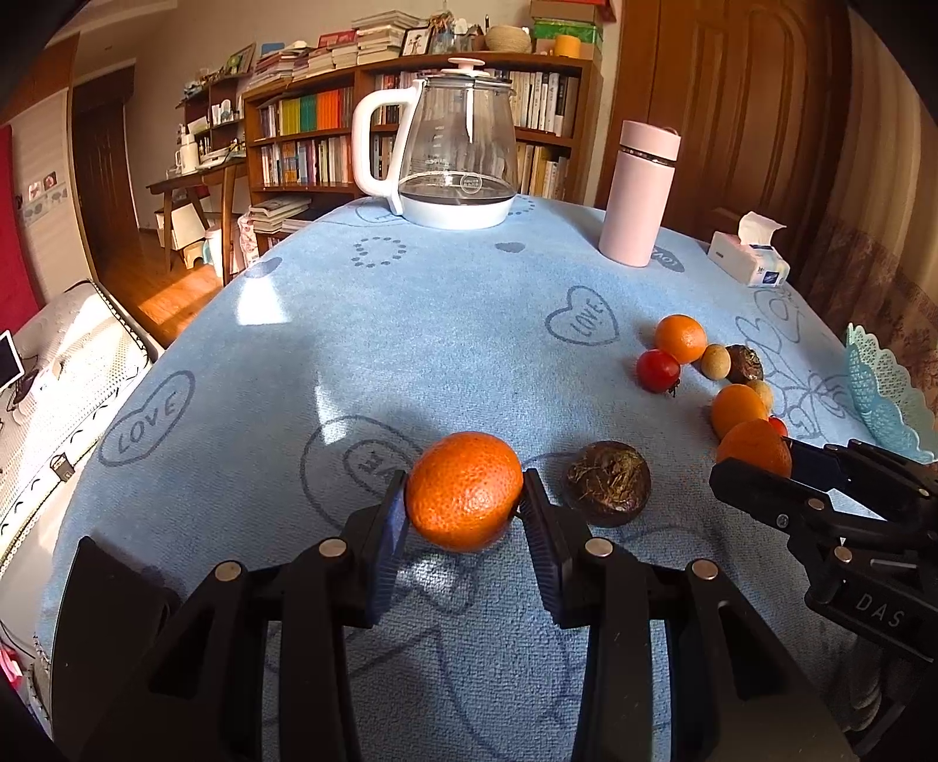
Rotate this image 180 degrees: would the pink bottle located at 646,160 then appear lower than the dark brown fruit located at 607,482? yes
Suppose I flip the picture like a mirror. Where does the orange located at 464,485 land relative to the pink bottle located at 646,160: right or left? right
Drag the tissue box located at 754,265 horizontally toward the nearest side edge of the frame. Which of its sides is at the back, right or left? left
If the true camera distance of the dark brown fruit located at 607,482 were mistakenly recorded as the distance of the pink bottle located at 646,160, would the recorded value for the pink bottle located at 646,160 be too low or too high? too low
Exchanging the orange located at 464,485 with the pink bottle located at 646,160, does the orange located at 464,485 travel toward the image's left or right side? right
